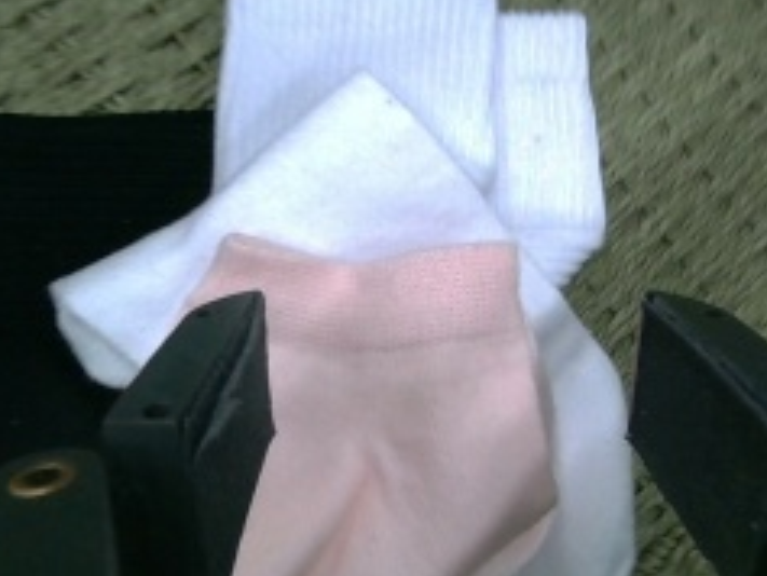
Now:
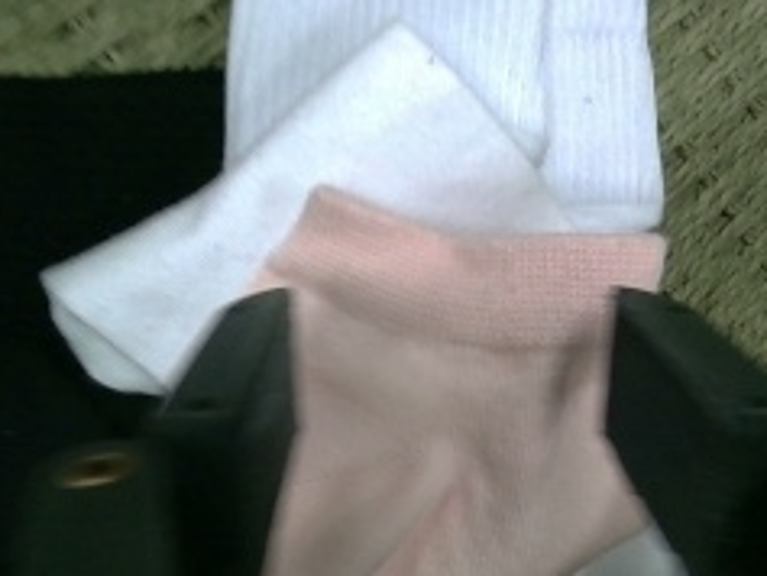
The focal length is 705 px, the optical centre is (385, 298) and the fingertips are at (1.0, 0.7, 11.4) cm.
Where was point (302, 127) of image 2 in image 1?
[279, 158]
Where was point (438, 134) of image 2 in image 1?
[396, 164]
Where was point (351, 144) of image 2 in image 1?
[320, 172]
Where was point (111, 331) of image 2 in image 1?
[109, 331]
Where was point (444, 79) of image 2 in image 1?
[402, 117]
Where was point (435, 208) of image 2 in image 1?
[393, 227]
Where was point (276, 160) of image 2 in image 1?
[256, 185]
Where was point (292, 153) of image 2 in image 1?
[270, 180]
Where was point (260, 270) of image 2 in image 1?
[238, 276]
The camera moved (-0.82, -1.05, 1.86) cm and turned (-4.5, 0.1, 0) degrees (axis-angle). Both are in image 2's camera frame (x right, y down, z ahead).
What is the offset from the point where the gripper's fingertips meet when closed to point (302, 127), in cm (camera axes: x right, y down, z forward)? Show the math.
Same point in image 1: (279, 158)
Lens distortion: small
Corrected for the turn = (279, 158) rotated by (4.5, -0.1, 0) degrees = (276, 99)
Disparity in y = 99 - 127 = -28 px
Pixels from centre = 99 - 298 = -199 px
Depth = (focal length × move down - pixels from centre × move ahead) / disparity = (705 × (-1.05) - (-199) × 1.86) / (-28) = (-740.25 - (-370.14)) / (-28) = -370.11 / (-28) = 13.2 cm
Right of the camera = (x - centre x) × depth / focal length = (302 - 385) × 13.2 / 705 = -1.6 cm
Down from the camera = (y - centre y) × depth / focal length = (127 - 298) × 13.2 / 705 = -3.2 cm
Offset = (right, down, depth) - fingertips = (-1.6, -3.2, 13.2) - (1.0, 0.7, 11.4) = (-2.6, -3.9, 1.8) cm
Between the fingers? no
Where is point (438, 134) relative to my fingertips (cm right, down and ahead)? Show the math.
Same point in image 1: (396, 164)
Lens distortion: small
Corrected for the turn = (396, 164) rotated by (4.5, -0.1, 0) degrees = (395, 106)
Disparity in x = 395 - 438 = -43 px
Pixels from centre = 395 - 385 = 10 px
Depth = (focal length × move right - pixels from centre × move ahead) / disparity = (705 × (-0.82) - 10 × 1.86) / (-43) = (-578.1 - 18.6) / (-43) = -596.7 / (-43) = 13.9 cm
Right of the camera = (x - centre x) × depth / focal length = (438 - 385) × 13.9 / 705 = 1.0 cm
Down from the camera = (y - centre y) × depth / focal length = (134 - 298) × 13.9 / 705 = -3.2 cm
Offset = (right, down, depth) - fingertips = (1.0, -3.2, 13.9) - (1.0, 0.7, 11.4) = (0.0, -3.9, 2.5) cm
Between the fingers? no
